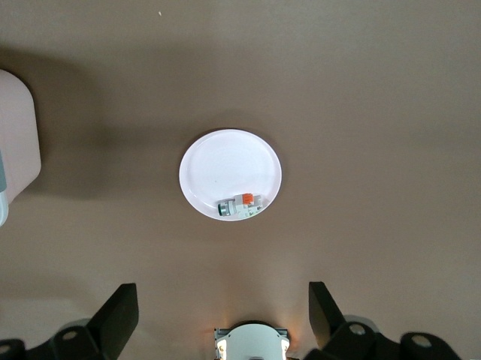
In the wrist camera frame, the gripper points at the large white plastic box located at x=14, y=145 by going up.
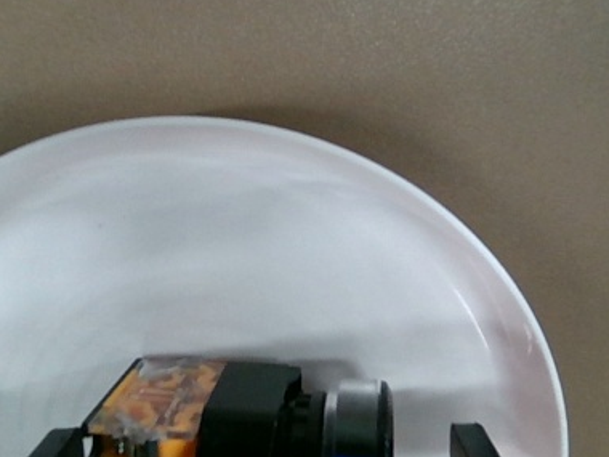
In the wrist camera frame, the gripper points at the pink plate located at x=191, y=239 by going up.
